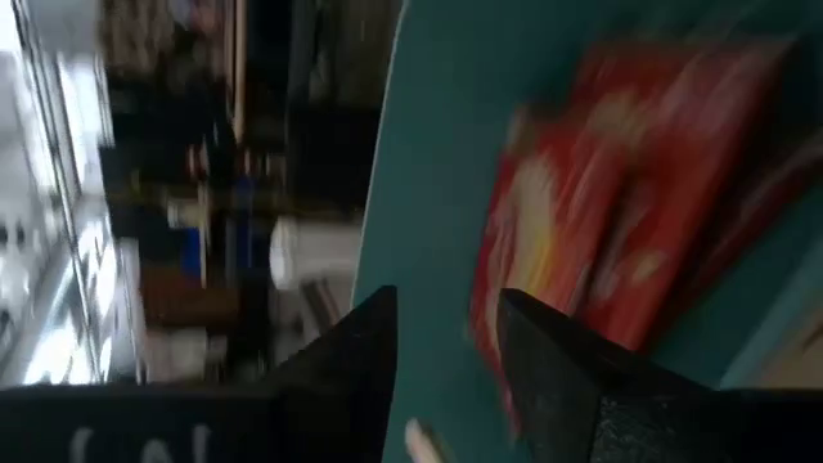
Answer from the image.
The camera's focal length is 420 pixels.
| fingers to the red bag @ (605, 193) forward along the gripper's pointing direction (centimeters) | 9 |
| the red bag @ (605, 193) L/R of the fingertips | right |
